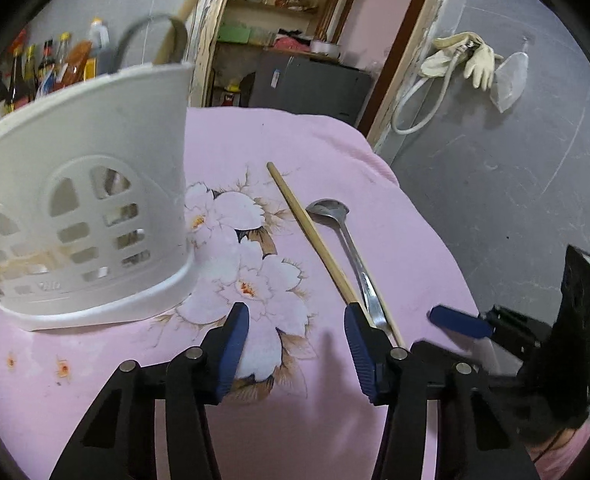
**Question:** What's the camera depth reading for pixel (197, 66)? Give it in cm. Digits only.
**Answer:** 49.8

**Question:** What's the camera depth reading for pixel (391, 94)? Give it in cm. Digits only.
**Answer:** 73.9

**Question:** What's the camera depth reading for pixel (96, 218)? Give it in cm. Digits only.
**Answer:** 6.5

